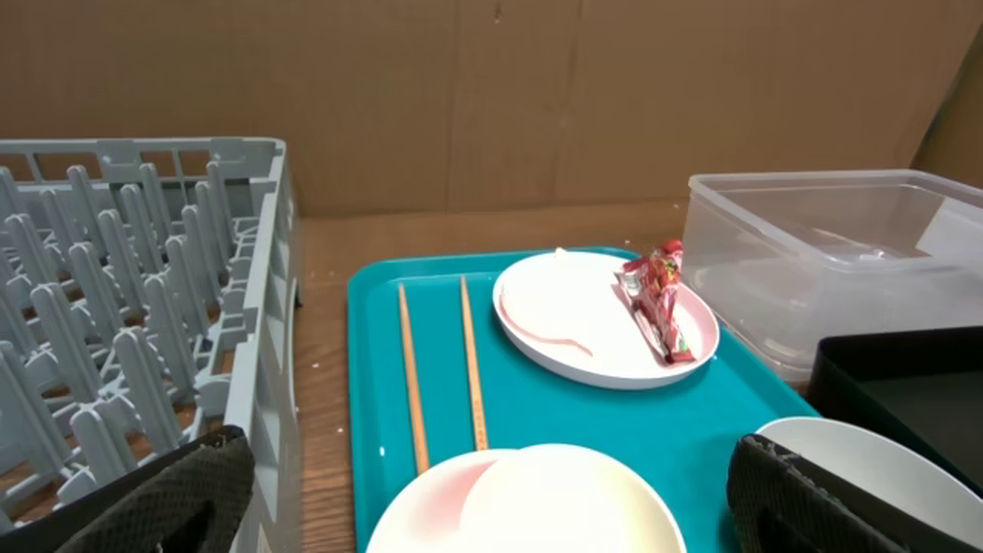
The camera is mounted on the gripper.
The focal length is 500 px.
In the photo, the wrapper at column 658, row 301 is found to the right of the gripper.
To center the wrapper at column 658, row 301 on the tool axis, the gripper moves 0.14 m to the right and 0.13 m down.
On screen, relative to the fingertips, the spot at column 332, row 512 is lower.
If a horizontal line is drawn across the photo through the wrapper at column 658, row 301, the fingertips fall below it.
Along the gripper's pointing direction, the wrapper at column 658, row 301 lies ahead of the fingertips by 0.29 m.
